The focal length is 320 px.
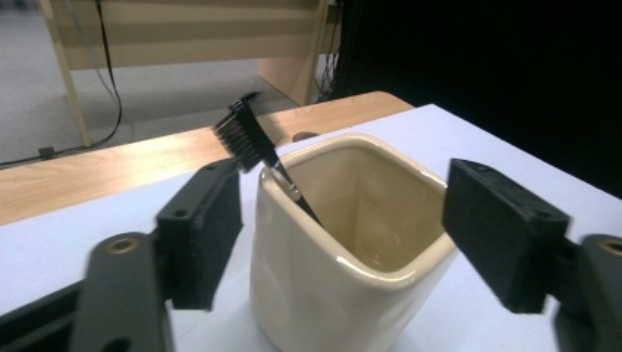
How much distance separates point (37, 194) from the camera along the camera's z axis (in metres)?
0.275

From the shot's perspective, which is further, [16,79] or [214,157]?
[16,79]

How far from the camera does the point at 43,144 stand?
136.6 cm

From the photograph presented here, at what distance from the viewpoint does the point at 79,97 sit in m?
1.690

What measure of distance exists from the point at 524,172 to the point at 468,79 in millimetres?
807

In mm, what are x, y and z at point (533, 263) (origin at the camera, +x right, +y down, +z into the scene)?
(48, 19, 69)

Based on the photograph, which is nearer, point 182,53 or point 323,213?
point 323,213

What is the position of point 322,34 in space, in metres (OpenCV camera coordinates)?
(0.061, -0.782, 1.753)

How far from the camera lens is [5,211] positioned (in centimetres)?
25.5

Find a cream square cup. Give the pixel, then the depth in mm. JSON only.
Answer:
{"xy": [345, 270], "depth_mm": 110}

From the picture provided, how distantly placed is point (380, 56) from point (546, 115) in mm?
669

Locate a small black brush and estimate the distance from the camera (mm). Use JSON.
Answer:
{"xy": [244, 135], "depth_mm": 110}

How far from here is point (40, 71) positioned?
1875 millimetres

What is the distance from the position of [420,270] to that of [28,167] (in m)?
0.360

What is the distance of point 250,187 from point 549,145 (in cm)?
102.4

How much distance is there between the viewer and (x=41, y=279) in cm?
19.8

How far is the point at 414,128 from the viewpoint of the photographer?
0.447m

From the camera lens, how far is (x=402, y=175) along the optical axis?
17.1 centimetres

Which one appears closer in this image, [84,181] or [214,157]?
[84,181]
